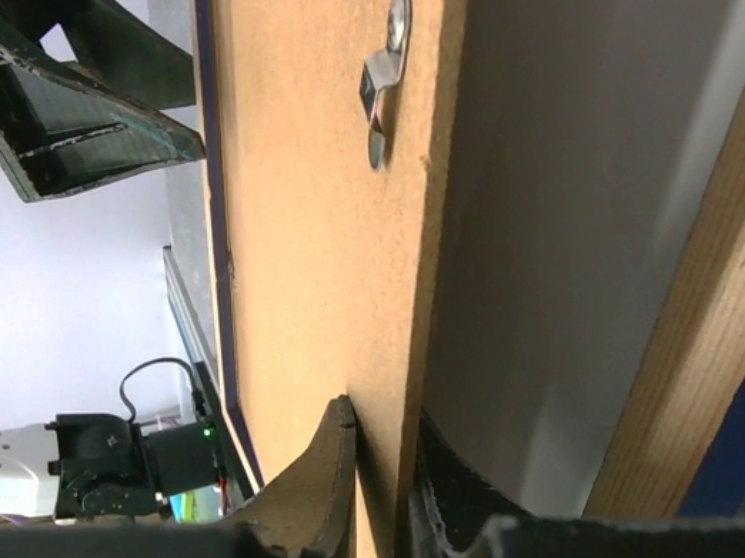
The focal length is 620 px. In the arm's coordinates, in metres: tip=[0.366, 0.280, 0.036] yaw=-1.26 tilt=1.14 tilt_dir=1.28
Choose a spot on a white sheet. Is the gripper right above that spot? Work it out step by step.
White sheet: pixel (531, 251)
Where the gripper would land: (487, 385)
Gap right in the image ≈ 0.015 m
Gap up in the image ≈ 0.038 m
Image right, in the arm's axes = (cos(yaw), sin(yaw)) = (cos(-1.26), sin(-1.26)) = (0.306, -0.952)
Image up, in the arm's axes = (-sin(yaw), cos(yaw)) = (0.952, 0.306)
Move = gap right × image right + gap up × image up = 0.015 × (0.306, -0.952) + 0.038 × (0.952, 0.306) = (0.041, -0.003) m
Target = tip + move = (0.366, 0.280) + (0.041, -0.003) = (0.407, 0.277) m
Length of the move = √(0.041² + (-0.003)²) = 0.041 m
Lined up (within 0.02 m)? 0.041 ≥ 0.02, so no
